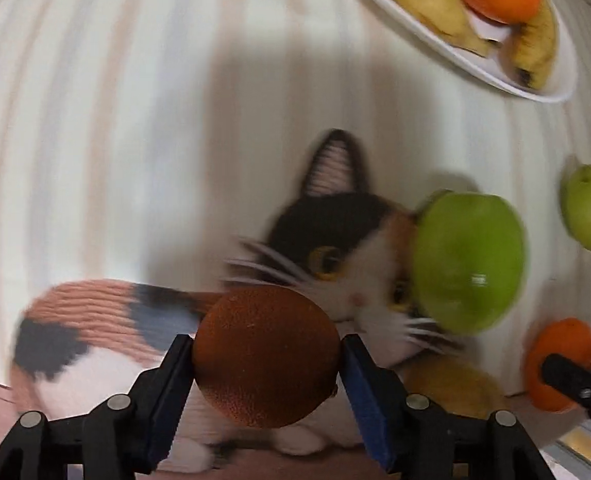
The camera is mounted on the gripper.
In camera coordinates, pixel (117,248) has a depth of 13.4 cm.
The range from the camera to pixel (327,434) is 14.4 cm.
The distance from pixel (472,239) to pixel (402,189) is 5.2 cm.
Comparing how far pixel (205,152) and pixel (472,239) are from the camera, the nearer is pixel (472,239).
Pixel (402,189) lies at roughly 15.0 cm from the camera.
